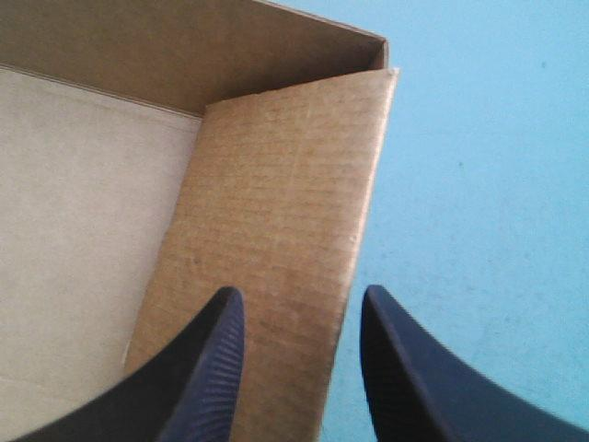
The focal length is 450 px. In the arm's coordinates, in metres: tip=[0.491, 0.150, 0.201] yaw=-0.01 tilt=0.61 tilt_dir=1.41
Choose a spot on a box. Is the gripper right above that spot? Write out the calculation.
Box: pixel (127, 221)
Where the gripper would land: (296, 318)
Error right in the image ~ -0.072 m
Error up in the image ~ 0.044 m
Image right, in the arm's axes = (cos(yaw), sin(yaw)) = (cos(-0.01), sin(-0.01)) = (1.000, -0.010)
Image up, in the arm's axes = (-sin(yaw), cos(yaw)) = (0.010, 1.000)
Move = error right * image right + error up * image up = -0.072 * (1.000, -0.010) + 0.044 * (0.010, 1.000) = (-0.072, 0.045) m
Goal = tip + move = (0.491, 0.150) + (-0.072, 0.045) = (0.419, 0.195) m
Length of the move = sqrt((-0.072)**2 + 0.045**2) = 0.085 m
Lined up (within 0.02 m)? 0.085 >= 0.02, so no
